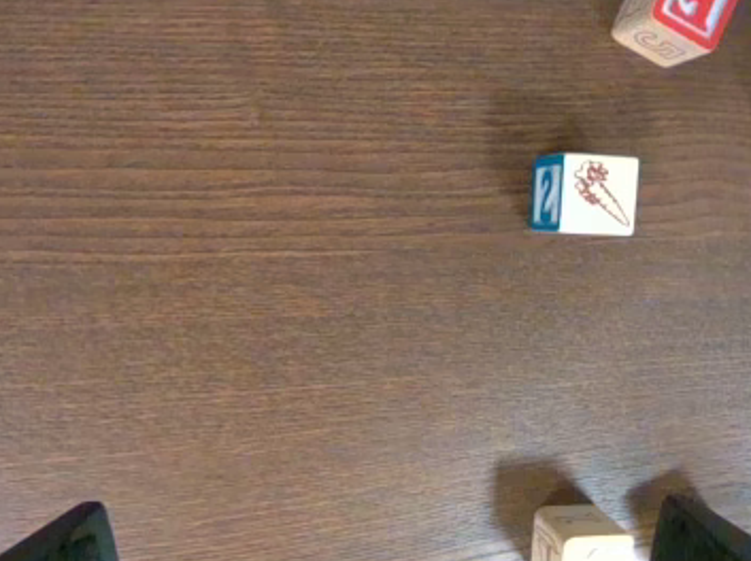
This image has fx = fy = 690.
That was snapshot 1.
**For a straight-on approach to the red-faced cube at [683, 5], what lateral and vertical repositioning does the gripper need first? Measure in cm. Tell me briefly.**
Shift 11.0 cm right and 5.6 cm up.

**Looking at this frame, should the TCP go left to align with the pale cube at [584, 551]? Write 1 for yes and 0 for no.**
0

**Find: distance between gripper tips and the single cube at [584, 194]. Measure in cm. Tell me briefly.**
I'd put it at 19.3 cm.

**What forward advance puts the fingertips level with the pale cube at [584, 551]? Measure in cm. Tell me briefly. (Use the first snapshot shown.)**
That'd be 13.1 cm.

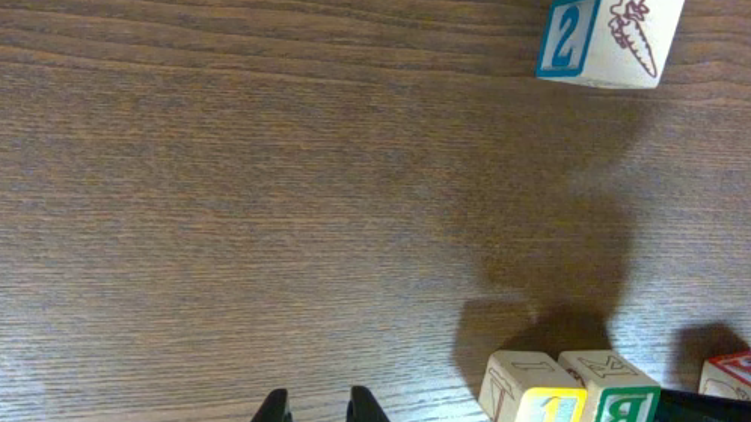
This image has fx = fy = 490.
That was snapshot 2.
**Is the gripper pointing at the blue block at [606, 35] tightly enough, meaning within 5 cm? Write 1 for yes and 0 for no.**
0

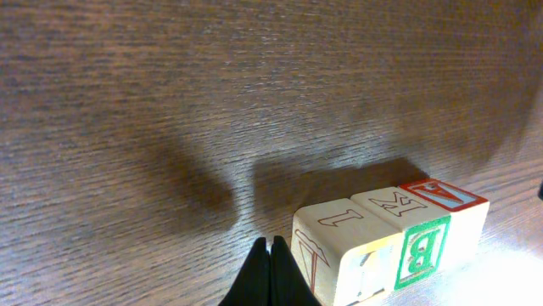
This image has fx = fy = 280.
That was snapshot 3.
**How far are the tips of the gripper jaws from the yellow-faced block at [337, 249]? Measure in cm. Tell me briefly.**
Looks like 2.3 cm.

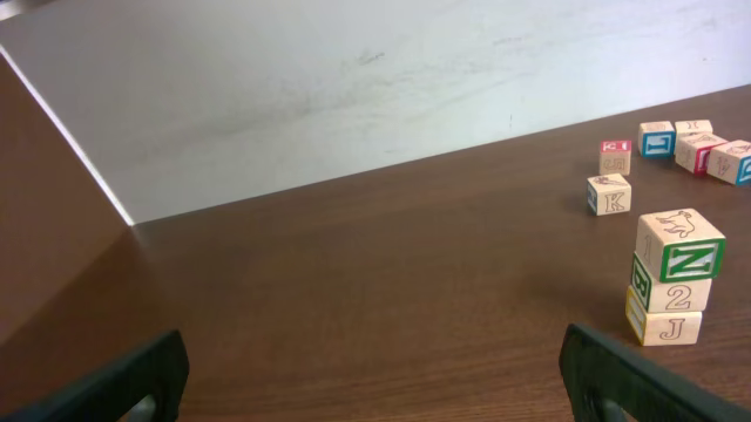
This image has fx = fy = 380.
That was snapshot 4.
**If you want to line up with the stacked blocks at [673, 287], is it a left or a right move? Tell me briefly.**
Right for the stacked blocks at [673, 287].

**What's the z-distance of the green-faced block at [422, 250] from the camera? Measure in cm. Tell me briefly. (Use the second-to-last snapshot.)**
Somewhere near 11.2 cm.

